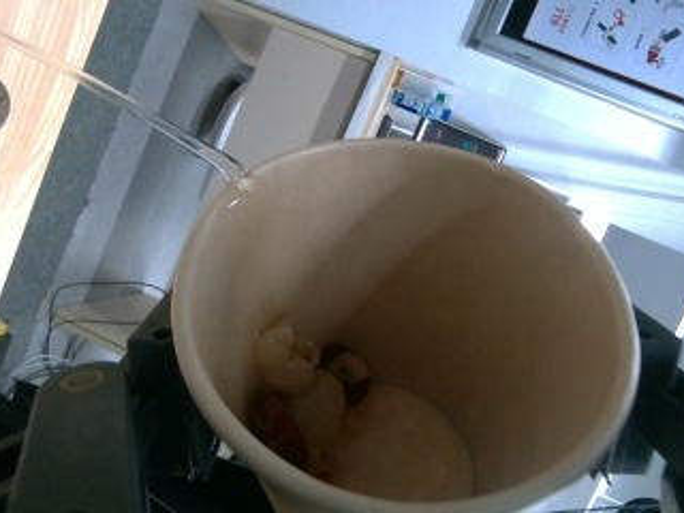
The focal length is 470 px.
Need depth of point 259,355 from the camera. 4.1 inches.
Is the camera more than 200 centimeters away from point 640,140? No.
